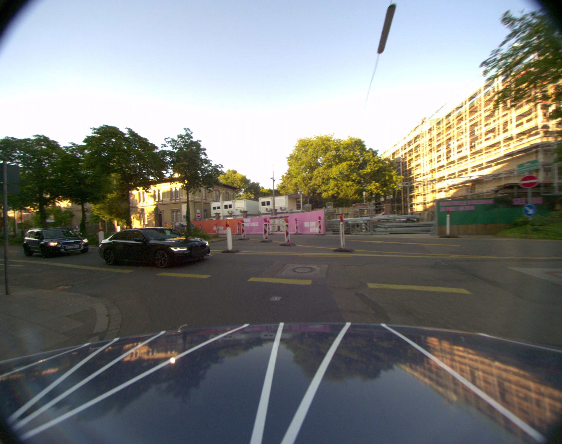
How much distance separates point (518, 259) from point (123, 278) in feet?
40.3

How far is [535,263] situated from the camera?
5.48 metres

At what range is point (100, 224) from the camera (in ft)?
157

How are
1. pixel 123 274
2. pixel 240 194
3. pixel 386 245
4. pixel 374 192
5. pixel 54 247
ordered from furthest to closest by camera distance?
pixel 240 194 > pixel 374 192 > pixel 54 247 > pixel 386 245 > pixel 123 274

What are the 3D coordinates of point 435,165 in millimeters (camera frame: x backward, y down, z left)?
(-39639, -11807, -30731)

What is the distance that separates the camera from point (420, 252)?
7.73 meters

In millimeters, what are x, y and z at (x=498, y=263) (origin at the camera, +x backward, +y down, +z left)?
(-5694, 1136, -6245)

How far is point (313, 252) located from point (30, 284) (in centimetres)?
979

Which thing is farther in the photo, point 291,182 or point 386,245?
point 291,182

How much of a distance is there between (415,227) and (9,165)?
34216 millimetres

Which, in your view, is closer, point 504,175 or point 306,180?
point 504,175

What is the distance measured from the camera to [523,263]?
553 cm

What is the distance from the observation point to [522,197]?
12388 millimetres

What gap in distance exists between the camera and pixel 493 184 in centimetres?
2746

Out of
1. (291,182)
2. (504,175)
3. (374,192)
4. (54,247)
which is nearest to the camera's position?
(54,247)

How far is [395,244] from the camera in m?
9.65

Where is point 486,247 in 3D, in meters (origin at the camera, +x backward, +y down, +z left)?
(-7.84, 0.91, -8.14)

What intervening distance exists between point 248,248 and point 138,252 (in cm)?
535

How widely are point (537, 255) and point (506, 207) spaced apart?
676cm

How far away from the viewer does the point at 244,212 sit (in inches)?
1299

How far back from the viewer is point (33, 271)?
8.17m

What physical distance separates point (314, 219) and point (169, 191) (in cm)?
3250

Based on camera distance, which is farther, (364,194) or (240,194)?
(240,194)
